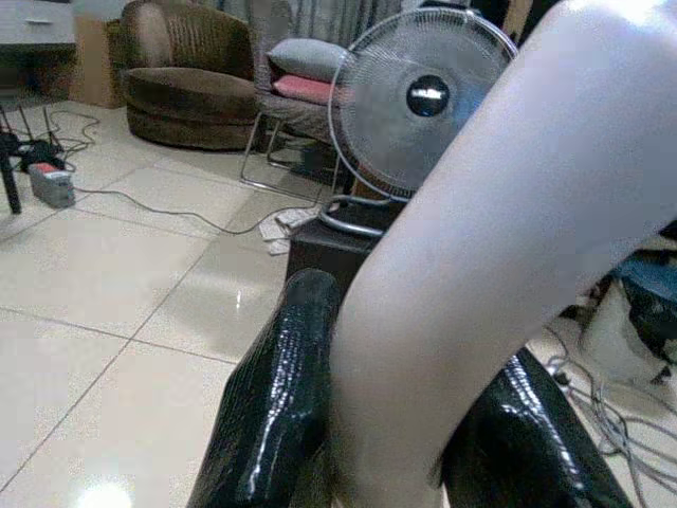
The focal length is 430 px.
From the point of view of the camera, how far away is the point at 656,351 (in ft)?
3.412

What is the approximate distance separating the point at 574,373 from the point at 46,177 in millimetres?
1652

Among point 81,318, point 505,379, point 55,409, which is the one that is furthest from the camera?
point 81,318

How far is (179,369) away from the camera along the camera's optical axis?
0.901m

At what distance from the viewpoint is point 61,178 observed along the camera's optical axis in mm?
1349

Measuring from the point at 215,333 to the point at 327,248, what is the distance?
34.9 cm

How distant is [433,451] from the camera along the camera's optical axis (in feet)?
0.208

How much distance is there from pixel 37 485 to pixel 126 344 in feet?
1.012

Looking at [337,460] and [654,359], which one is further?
[654,359]

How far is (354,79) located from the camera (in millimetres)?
927

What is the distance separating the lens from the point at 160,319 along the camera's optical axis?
101.9 cm

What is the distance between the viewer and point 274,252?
4.495 feet

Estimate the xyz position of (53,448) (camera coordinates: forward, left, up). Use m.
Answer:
(0.725, 0.485, -0.336)

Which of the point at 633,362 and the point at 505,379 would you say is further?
the point at 633,362

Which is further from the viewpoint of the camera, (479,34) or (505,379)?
(479,34)

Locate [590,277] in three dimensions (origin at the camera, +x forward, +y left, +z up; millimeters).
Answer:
(64, -38, -4)

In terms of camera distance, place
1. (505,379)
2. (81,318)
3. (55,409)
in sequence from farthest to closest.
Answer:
(81,318), (55,409), (505,379)

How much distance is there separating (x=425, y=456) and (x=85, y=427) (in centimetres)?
89.2

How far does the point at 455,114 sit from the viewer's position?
891mm

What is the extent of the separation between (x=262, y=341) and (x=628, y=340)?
126.6cm

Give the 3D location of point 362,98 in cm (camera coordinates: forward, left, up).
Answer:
(92.2, -5.3, 32.9)

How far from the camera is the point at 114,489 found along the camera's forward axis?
0.687 meters

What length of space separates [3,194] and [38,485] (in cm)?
107.5
